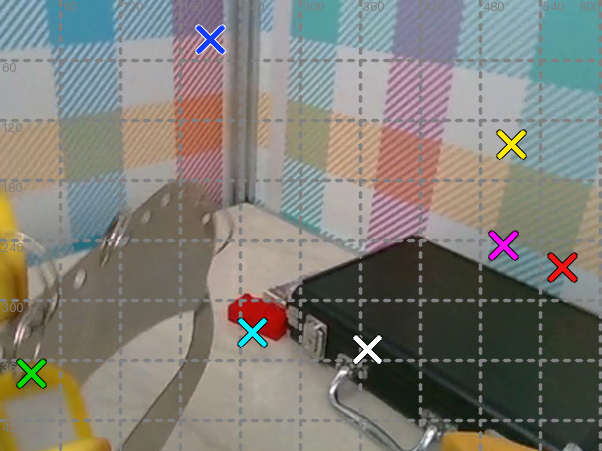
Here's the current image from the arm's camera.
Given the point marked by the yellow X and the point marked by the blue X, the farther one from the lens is the point marked by the blue X.
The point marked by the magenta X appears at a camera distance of 70 cm.
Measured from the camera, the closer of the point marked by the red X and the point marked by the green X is the point marked by the green X.
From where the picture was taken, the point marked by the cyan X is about 63 cm away.
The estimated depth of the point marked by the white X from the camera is 53 cm.
